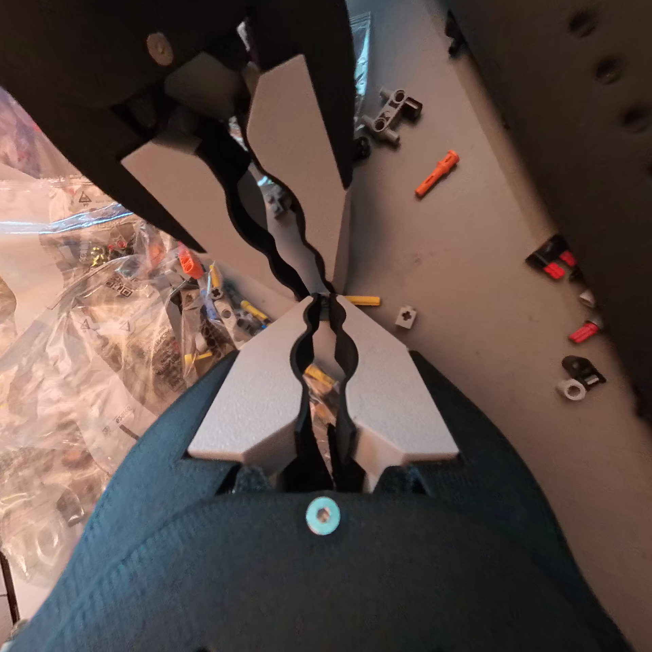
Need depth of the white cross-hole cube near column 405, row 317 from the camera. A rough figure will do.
Close to 15 cm.
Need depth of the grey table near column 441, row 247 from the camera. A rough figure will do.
Close to 14 cm.
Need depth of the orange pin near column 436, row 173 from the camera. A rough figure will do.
Close to 14 cm.
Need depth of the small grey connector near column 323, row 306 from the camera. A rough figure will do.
Close to 13 cm.
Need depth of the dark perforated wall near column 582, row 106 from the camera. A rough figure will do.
Close to 11 cm.
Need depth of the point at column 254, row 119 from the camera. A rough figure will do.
Close to 8 cm.
